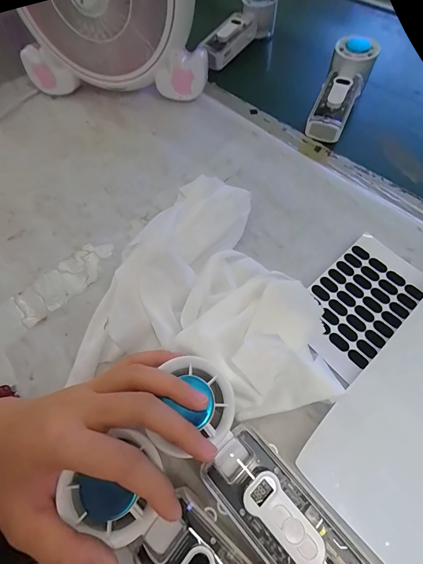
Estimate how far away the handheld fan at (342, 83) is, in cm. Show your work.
Edges: (363, 36), (317, 141)
Real span: about 15.5 cm
Span in pixels = sqrt((363 - 317)^2 + (141 - 36)^2) = 115 px
Focal length: about 300 px
Distance from the camera = focal length * real span / span in pixels = 300 * 15.5 / 115 = 40.4 cm
